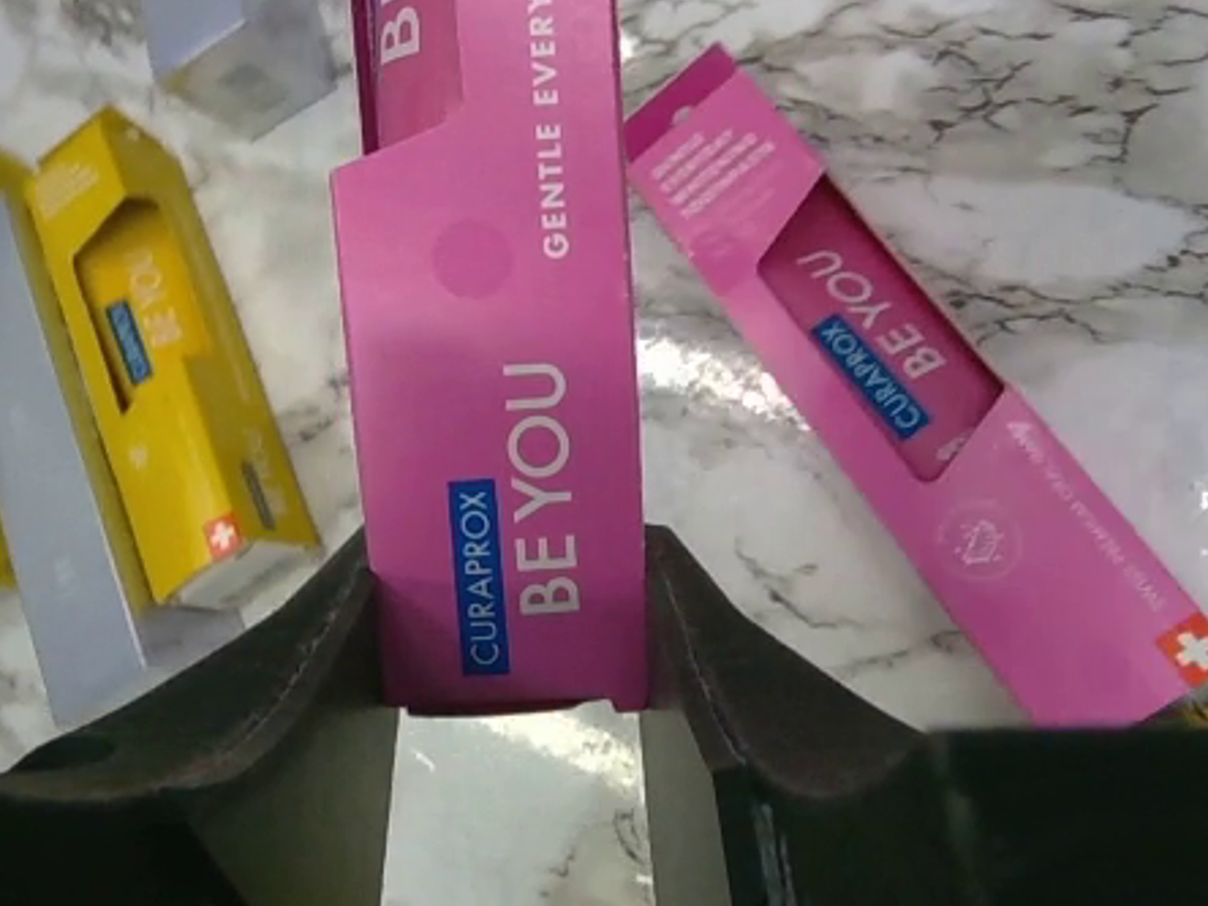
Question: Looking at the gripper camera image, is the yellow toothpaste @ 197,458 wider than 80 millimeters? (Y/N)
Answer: N

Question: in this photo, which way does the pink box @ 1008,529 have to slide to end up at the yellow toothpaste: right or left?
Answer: Left

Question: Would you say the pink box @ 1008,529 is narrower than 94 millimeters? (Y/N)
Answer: Y

